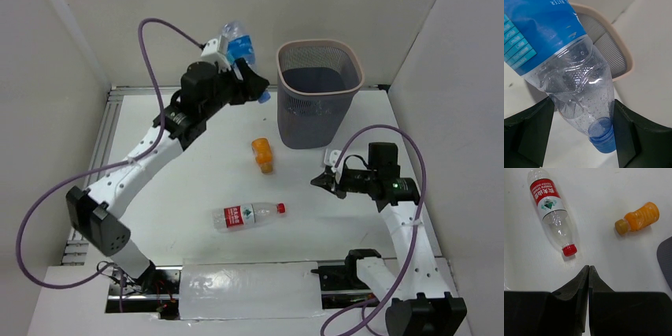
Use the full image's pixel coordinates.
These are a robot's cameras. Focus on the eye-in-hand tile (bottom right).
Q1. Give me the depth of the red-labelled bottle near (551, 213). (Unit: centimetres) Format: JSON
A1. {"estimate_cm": 31.5}

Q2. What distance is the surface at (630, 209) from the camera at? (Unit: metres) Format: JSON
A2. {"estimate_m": 0.423}

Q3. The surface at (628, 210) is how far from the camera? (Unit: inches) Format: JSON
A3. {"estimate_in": 16.5}

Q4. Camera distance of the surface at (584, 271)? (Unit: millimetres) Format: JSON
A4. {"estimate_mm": 123}

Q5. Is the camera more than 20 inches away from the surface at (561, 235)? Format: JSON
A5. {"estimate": false}

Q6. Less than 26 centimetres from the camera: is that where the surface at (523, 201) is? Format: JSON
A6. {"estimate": false}

